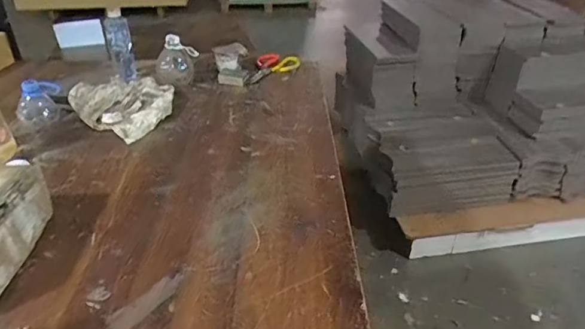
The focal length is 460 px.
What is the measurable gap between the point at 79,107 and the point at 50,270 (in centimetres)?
47.4

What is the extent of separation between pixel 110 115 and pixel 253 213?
0.426 metres

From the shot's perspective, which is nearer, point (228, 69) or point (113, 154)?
point (113, 154)

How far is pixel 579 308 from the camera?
148.3 cm

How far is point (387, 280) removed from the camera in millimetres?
1663

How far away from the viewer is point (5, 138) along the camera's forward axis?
33.16 inches

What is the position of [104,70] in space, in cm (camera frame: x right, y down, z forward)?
(-49.6, -24.7, 121.8)

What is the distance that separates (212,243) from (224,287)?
9.0 centimetres

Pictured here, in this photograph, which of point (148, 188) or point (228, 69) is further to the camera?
point (228, 69)

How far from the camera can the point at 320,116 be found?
3.306ft

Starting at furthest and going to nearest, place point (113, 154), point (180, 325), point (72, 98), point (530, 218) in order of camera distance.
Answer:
point (530, 218)
point (72, 98)
point (113, 154)
point (180, 325)

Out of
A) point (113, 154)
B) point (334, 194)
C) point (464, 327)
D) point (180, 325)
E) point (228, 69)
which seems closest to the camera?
point (180, 325)

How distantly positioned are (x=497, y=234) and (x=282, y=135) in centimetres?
107.1

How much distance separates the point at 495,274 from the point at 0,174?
5.022ft

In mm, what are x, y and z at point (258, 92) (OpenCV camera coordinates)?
(-85, -179, 1145)

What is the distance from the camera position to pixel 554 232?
1675 millimetres

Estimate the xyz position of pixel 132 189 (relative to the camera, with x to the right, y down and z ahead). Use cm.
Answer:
(-28.1, 4.4, 81.1)

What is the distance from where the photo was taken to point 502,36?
163.6 centimetres

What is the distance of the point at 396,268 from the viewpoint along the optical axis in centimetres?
169.0

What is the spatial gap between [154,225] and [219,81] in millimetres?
554

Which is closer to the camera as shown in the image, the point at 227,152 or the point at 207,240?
the point at 207,240

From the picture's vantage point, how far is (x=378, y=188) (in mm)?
1784

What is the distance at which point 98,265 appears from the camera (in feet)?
2.156
